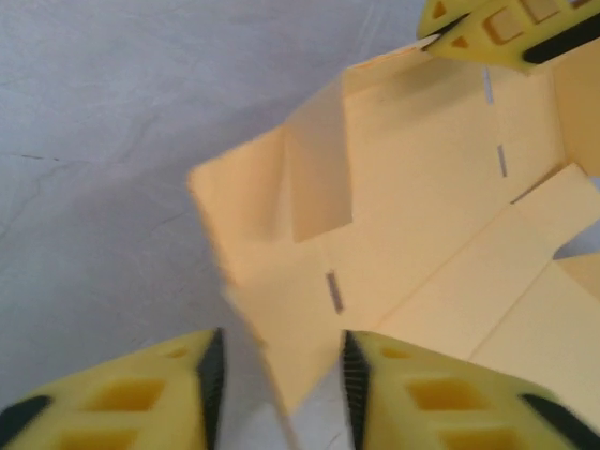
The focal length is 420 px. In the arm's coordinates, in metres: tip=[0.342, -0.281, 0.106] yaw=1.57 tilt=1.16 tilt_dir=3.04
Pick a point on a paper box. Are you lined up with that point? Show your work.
Paper box: at (416, 225)
Spot straight below the gripper: (230, 432)
Offset right in the picture ≈ 0.083 m
Offset up in the picture ≈ 0.091 m
Picture right, in the arm's axes = (cos(yaw), sin(yaw)) = (cos(1.57), sin(1.57)) = (0.001, 1.000)
Picture up, in the arm's axes = (-sin(yaw), cos(yaw)) = (-1.000, 0.001)
Move = offset right × picture right + offset up × picture up = 0.083 × (0.001, 1.000) + 0.091 × (-1.000, 0.001) = (-0.091, 0.083) m
Target = tip + move = (0.342, -0.281) + (-0.091, 0.083) = (0.251, -0.198) m
Distance to move = √((-0.091)² + 0.083²) = 0.123 m
Lined up (within 0.02 m)? 0.123 ≥ 0.02, so no
